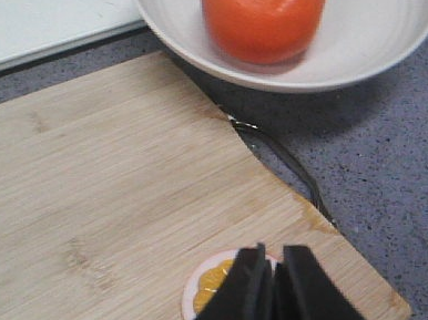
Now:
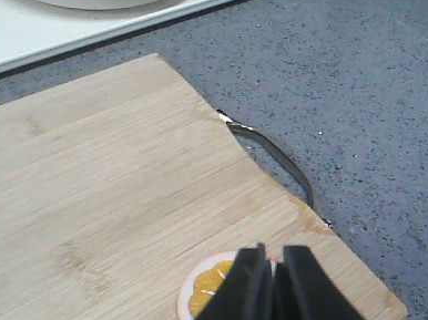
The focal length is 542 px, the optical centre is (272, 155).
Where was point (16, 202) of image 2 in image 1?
[20, 199]
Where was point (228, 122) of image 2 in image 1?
[232, 120]
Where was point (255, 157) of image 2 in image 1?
[259, 156]
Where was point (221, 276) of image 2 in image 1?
[224, 274]
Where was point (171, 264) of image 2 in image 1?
[175, 262]
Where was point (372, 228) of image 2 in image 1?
[376, 227]
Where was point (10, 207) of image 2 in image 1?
[14, 204]
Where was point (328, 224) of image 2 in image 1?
[333, 223]
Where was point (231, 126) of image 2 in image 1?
[235, 125]
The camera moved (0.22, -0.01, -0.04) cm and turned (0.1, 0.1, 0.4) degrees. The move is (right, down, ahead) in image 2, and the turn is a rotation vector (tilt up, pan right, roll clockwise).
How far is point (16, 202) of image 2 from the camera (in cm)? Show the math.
In image 1: (20, 199)
Lens distortion: small
With the camera's turn undone = (20, 199) rotated by (-0.1, -0.1, -0.4) degrees = (19, 202)
Parallax in x = 19 - 16 = 3 px, too small to triangulate
Depth by eye ≈ 28.4 cm
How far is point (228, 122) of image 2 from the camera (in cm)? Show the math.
In image 1: (232, 120)
Lens distortion: small
With the camera's turn undone = (232, 120) rotated by (-0.1, -0.1, -0.4) degrees = (231, 121)
Parallax in x = 231 - 228 = 3 px, too small to triangulate
Depth by eye ≈ 35.2 cm
